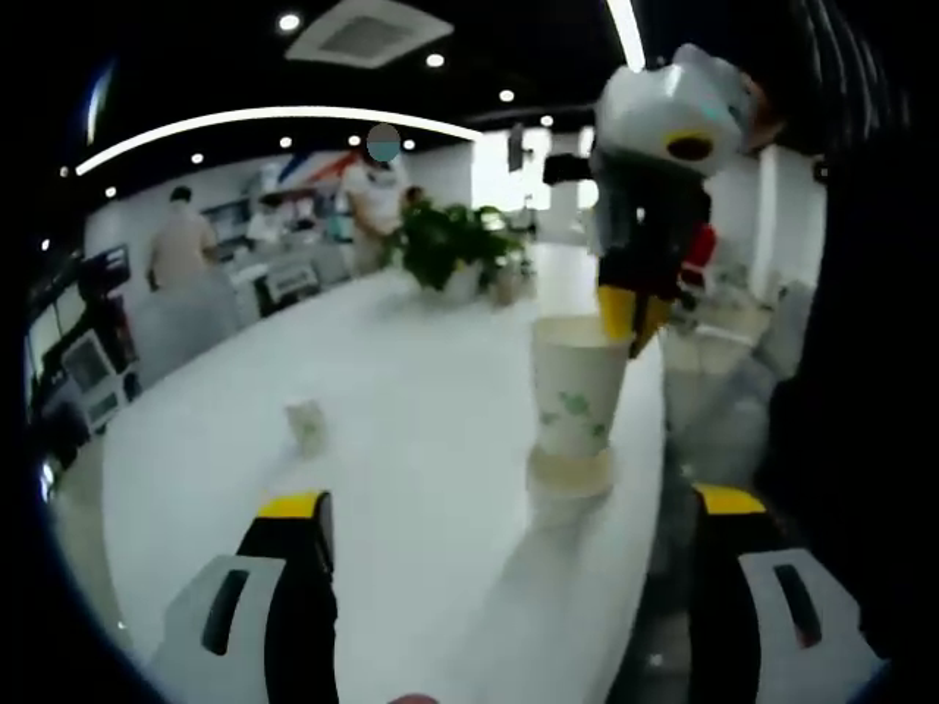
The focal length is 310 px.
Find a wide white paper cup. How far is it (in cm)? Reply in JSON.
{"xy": [578, 367], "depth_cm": 17.0}
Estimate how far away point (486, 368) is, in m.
0.555
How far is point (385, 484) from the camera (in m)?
0.327
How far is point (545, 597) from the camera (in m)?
0.213
